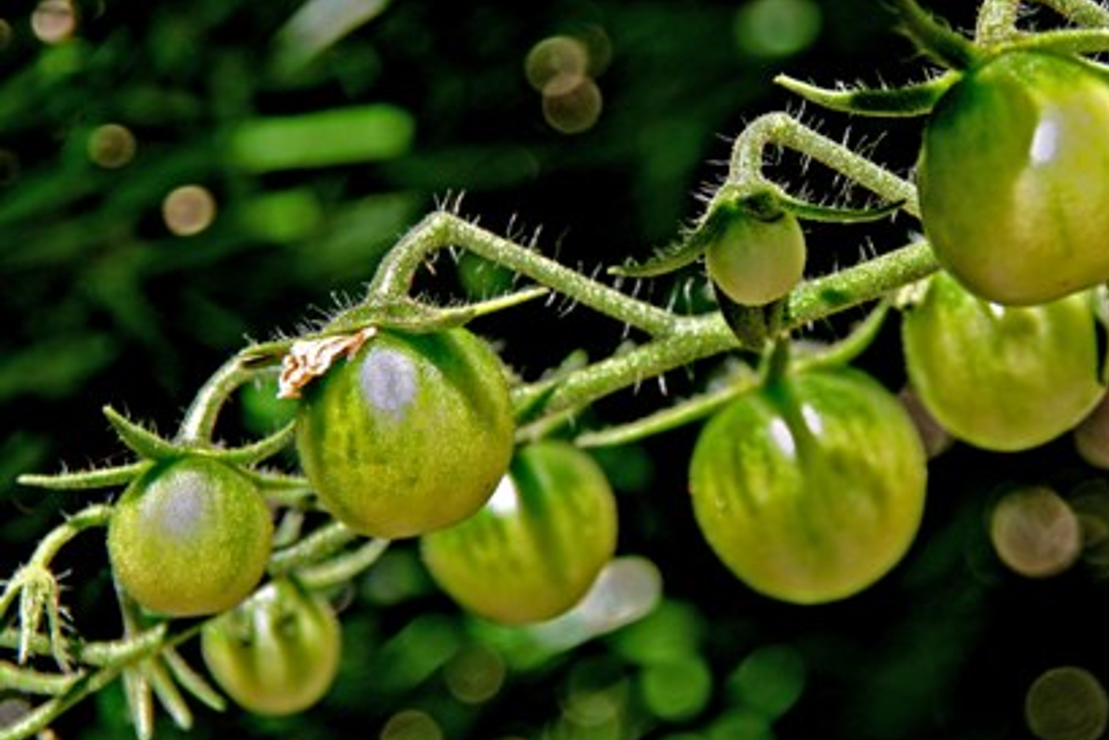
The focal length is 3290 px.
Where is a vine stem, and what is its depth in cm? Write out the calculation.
Position in the image: (719, 332)
Opposite edges: (519, 413), (931, 256)
Size in pixels = sqrt((931 - 519)^2 + (413 - 256)^2) = 441 px
Actual size: about 3.9 cm
Depth = focal length * actual size / size in pixels = 3290 * 3.9 / 441 = 29.1 cm
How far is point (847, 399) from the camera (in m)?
0.311
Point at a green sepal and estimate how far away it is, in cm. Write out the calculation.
Position in the image: (877, 96)
Opposite edges: (776, 85), (961, 77)
Size in pixels = sqrt((961 - 776)^2 + (85 - 77)^2) = 185 px
Actual size: about 1.5 cm
Depth = focal length * actual size / size in pixels = 3290 * 1.5 / 185 = 26.7 cm
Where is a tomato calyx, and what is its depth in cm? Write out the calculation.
Position in the image: (752, 250)
Opposite edges: (619, 275), (898, 204)
Size in pixels = sqrt((898 - 619)^2 + (275 - 204)^2) = 288 px
Actual size: about 2.4 cm
Depth = focal length * actual size / size in pixels = 3290 * 2.4 / 288 = 27.4 cm
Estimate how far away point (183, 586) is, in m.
0.281
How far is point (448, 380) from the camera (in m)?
0.272
